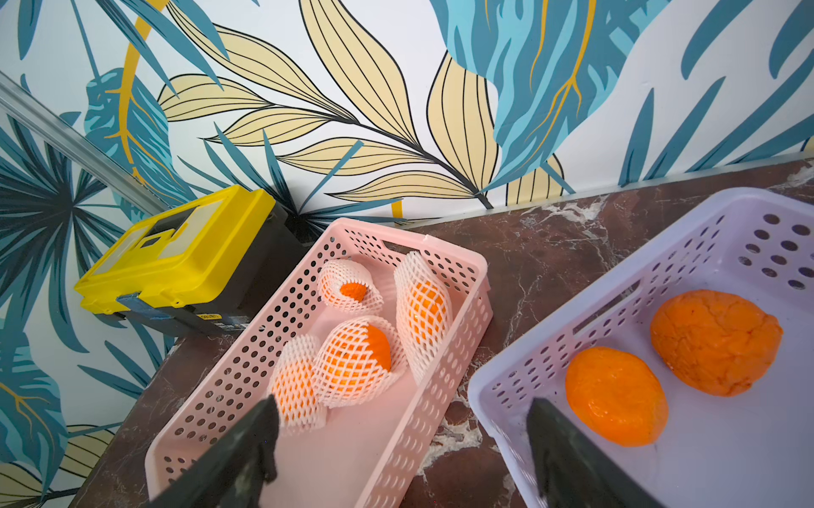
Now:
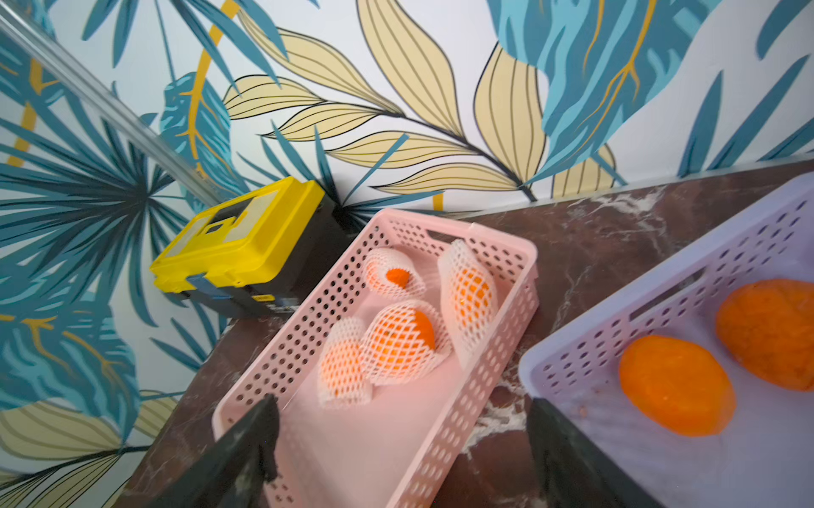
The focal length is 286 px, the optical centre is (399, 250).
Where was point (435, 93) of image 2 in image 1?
[387, 100]
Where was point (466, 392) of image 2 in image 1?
[420, 413]
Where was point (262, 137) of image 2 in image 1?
[206, 141]
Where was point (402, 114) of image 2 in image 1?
[355, 121]
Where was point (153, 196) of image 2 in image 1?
[79, 205]
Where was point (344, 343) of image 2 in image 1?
[296, 364]
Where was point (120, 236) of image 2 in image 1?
[37, 252]
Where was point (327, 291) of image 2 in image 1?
[279, 307]
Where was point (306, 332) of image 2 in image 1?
[256, 352]
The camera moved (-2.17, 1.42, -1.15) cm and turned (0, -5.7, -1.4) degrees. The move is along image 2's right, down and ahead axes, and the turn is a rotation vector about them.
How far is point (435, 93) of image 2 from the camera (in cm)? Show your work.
In image 1: (387, 100)
Lens distortion: small, but non-square pixels can throw off triangulation
Depth by eye: about 37.5 cm
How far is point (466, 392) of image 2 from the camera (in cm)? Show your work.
In image 1: (420, 413)
Lens distortion: small, but non-square pixels can throw off triangulation
Depth by eye: about 24.6 cm
